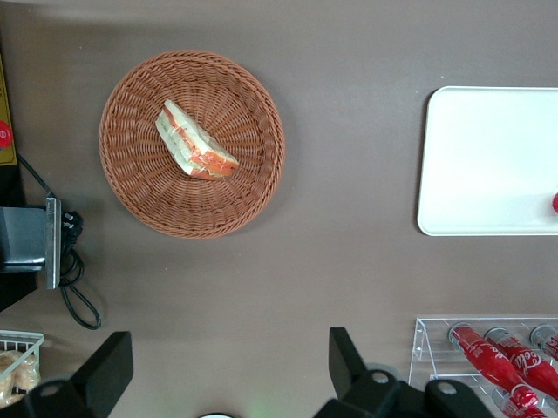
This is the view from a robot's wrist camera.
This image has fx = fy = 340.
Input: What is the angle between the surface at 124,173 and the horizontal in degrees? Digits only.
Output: 57
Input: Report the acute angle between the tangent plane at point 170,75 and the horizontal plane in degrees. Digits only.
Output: 58
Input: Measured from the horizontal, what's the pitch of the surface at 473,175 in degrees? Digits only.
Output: 0
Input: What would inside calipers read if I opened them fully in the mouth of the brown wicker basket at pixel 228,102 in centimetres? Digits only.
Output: 27
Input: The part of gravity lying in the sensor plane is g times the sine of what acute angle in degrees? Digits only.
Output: 11
